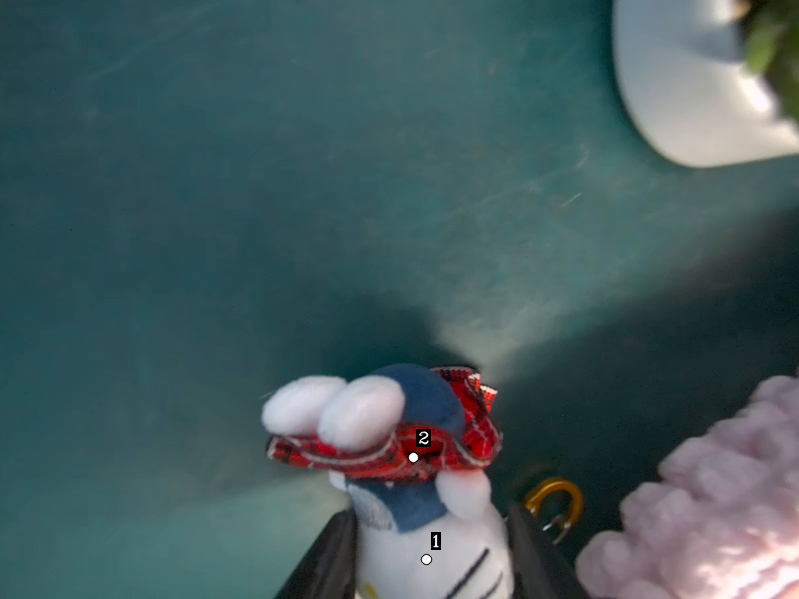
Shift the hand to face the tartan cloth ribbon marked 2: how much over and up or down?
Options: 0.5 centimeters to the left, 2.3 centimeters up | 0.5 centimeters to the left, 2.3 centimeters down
0.5 centimeters to the left, 2.3 centimeters up
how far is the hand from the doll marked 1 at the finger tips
1.8 centimeters
